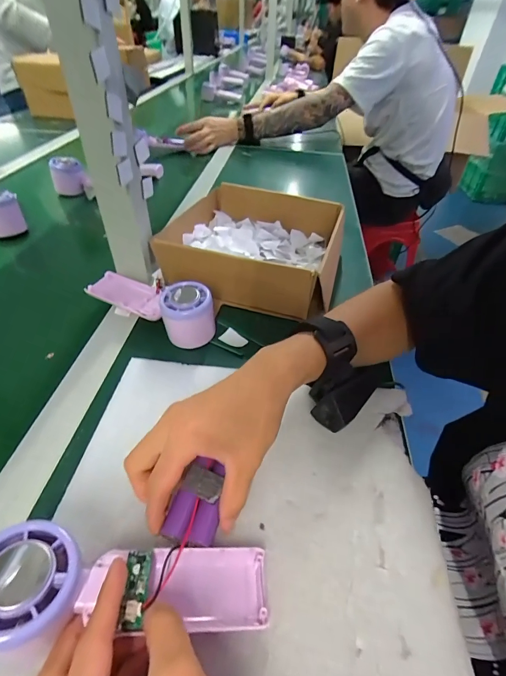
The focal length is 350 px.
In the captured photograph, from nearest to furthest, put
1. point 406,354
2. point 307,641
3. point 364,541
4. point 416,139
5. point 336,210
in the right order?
1. point 307,641
2. point 364,541
3. point 406,354
4. point 336,210
5. point 416,139

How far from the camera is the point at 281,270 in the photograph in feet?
1.28

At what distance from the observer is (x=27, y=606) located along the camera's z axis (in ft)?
0.57

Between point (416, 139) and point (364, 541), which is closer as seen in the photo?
point (364, 541)

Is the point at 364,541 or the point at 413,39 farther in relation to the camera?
the point at 413,39

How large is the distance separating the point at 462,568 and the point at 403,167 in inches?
44.82

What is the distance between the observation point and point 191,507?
0.817 feet

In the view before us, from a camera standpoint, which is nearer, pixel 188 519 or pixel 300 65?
pixel 188 519

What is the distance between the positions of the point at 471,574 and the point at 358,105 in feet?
3.71

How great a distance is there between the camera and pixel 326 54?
6.789 feet

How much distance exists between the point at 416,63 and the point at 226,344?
108.1cm

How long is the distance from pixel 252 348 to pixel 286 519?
7.40 inches

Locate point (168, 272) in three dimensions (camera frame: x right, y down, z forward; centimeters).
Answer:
(-10.8, -8.3, 44.6)

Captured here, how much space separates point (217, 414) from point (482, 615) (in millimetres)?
246

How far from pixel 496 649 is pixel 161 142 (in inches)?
40.25

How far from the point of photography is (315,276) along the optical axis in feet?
1.26

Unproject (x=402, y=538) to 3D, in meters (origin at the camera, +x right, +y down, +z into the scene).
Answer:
(0.108, 0.144, 0.252)

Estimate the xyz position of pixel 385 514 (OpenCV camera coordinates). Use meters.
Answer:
(0.100, 0.133, 0.264)

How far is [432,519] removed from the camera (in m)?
0.26

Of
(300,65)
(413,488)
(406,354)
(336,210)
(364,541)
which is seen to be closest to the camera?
(364,541)

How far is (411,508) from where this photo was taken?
26.8cm

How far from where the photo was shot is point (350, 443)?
0.31m

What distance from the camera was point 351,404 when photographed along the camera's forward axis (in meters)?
0.29
